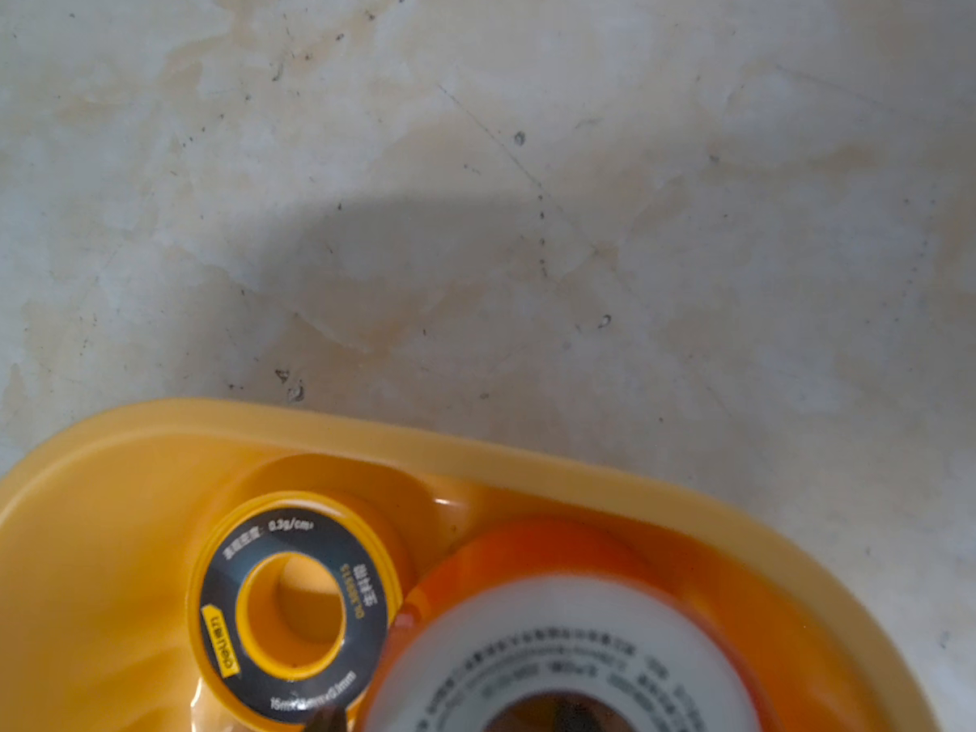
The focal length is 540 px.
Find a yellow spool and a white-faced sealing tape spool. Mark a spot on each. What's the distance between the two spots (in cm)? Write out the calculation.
Yellow spool: at (300, 577), depth ≈ 14.3 cm
White-faced sealing tape spool: at (549, 634), depth ≈ 8.6 cm
Difference in the image plane ≈ 5.3 cm
Depth difference = 14.3 − 8.6 = 5.7 cm
Straight-line distance = √(difference in the image plane² + depth difference²) = √(5.3² + 5.7²) = 7.8 cm
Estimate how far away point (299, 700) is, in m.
0.130
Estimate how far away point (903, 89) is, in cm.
13.1
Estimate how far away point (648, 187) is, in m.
0.140
